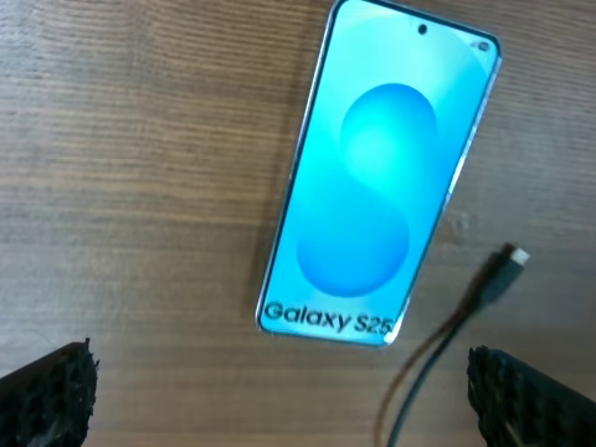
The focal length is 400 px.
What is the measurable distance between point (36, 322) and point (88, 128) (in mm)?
93

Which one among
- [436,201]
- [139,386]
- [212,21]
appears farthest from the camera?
[139,386]

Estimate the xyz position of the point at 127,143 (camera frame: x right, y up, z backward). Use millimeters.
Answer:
(-68, 32, -158)

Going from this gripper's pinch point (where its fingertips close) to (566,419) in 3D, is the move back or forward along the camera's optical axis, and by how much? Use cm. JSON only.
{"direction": "back", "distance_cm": 2.8}

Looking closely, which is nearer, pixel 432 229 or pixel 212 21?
pixel 212 21

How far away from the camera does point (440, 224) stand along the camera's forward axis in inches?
7.61

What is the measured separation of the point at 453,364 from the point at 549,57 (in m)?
0.161

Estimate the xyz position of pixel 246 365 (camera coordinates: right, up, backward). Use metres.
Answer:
(-0.026, -0.073, -0.205)

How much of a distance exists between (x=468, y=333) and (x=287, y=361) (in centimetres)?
10.0

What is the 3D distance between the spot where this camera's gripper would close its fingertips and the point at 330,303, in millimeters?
96

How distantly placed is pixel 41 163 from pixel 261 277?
102 mm

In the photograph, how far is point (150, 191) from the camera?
166mm

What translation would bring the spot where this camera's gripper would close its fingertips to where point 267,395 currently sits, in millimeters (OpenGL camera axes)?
(-13, -58, -119)

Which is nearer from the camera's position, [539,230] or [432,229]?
[432,229]

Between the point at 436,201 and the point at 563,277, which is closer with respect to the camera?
the point at 436,201

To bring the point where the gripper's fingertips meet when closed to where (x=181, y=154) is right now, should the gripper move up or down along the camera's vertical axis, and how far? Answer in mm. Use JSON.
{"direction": "up", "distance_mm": 62}

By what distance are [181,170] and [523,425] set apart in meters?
0.140

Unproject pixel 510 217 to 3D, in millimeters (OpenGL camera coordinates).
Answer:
(104, 3, -199)

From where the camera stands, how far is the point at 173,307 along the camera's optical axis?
0.611 ft

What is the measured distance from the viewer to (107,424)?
204 millimetres

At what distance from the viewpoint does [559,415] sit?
0.226ft

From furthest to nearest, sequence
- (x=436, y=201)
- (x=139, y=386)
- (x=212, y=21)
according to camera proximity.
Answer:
(x=139, y=386), (x=436, y=201), (x=212, y=21)

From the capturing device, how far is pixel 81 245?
6.66 inches

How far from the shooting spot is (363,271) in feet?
0.608

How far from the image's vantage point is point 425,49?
154 mm

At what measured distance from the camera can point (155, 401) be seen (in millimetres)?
204

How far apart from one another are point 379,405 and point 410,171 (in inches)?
5.45
